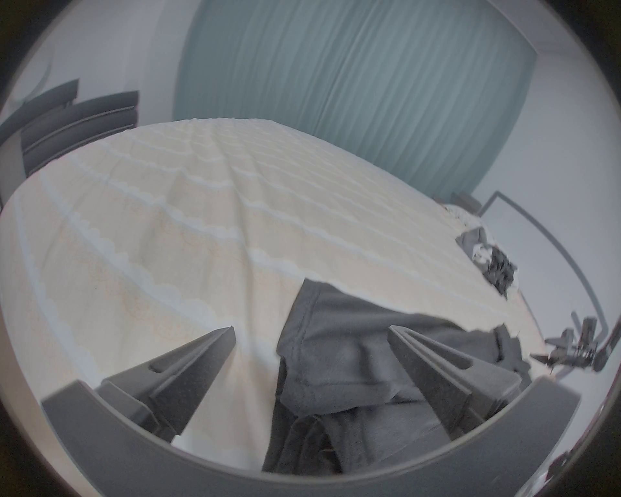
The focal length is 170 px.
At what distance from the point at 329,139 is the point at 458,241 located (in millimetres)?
1330

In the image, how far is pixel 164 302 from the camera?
93mm

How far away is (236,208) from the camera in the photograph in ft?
0.620

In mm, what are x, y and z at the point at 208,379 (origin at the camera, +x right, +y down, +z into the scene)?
(-49, 63, 60)

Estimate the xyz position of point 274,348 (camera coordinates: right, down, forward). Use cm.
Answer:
(-2.4, 7.0, 10.5)

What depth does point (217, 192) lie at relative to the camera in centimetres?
19.8

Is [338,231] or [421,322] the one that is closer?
[421,322]

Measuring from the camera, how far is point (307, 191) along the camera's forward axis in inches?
11.96

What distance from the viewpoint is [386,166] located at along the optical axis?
55.42 inches

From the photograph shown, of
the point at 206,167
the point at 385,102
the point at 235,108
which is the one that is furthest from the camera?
the point at 235,108

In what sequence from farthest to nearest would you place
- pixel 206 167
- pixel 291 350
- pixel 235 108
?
pixel 235 108, pixel 206 167, pixel 291 350

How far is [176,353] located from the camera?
0.053 metres

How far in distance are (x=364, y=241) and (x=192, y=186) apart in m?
0.263

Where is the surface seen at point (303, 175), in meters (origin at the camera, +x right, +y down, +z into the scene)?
(-0.014, -0.166, 0.360)

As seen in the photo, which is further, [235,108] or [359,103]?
[235,108]

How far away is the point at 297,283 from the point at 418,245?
1.052ft

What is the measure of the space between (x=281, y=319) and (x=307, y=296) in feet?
0.101

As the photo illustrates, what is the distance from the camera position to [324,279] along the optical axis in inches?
6.64

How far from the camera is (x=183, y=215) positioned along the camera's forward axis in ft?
0.505

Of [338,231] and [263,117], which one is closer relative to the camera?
[338,231]

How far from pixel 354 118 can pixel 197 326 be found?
1.692m

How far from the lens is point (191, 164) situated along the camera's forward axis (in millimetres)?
229

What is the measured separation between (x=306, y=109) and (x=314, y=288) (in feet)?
5.436
